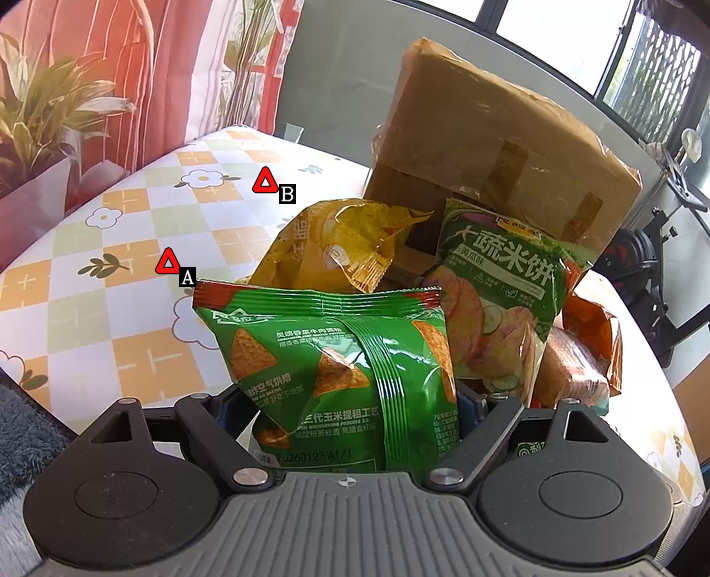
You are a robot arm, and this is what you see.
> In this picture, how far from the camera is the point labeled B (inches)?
16.8in
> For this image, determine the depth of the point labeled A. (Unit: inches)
10.7in
